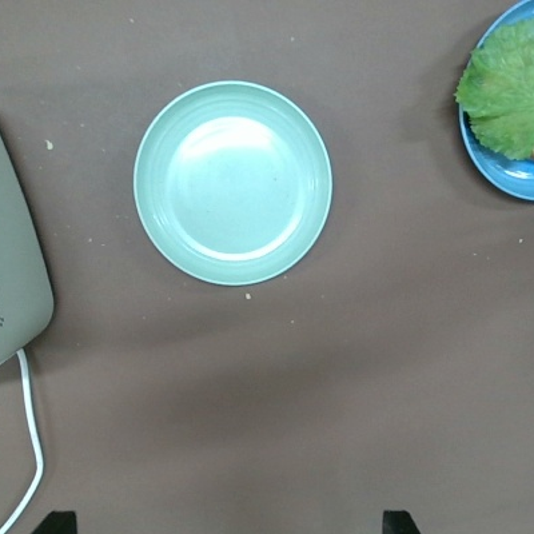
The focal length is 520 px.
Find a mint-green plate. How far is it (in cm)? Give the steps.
Pixel: (231, 180)
Edges: (232, 82), (232, 285)
Apparent size = 285 − 82 = 203 px
Physical size ≈ 20.1 cm
Distance = focal length × physical size ÷ apparent size = 520 × 20.1 ÷ 203 = 51.5 cm
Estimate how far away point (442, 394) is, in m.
0.626
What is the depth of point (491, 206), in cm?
56.9
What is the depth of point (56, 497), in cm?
62.5
